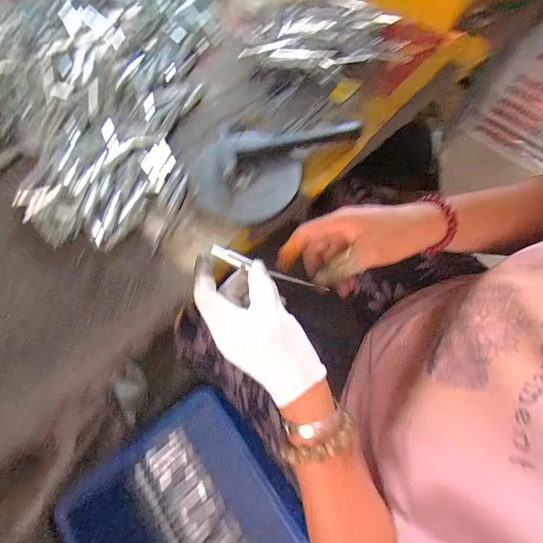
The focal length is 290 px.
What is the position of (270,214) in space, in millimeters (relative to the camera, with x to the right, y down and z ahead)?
(-1, -64, 333)

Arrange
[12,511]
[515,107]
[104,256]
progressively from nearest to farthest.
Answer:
[104,256], [12,511], [515,107]

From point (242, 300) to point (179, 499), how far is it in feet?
1.351

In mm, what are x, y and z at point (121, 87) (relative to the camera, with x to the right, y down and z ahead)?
(-203, -250, 399)

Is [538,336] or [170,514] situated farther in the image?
[170,514]

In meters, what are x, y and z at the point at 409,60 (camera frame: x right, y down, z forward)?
(0.202, -0.310, 0.431)

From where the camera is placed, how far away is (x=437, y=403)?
0.785ft

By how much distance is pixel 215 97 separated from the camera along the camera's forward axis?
0.416 meters

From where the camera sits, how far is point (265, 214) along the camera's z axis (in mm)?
331

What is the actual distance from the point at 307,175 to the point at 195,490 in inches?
20.84

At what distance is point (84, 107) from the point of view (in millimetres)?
385

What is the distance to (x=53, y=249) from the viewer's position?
1.053 ft

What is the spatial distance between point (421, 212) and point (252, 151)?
19.9cm

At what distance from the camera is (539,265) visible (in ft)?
0.844

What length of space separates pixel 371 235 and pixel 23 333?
357 millimetres

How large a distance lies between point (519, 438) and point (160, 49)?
23.17 inches

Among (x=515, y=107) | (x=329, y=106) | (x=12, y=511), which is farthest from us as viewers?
(x=515, y=107)

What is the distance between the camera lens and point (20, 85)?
395mm

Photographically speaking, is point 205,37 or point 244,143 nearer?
point 244,143

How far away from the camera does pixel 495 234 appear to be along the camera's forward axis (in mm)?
320

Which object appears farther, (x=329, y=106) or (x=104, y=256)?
(x=329, y=106)

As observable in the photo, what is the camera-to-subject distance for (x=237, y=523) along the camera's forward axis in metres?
0.481

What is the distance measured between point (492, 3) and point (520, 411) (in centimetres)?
61.3
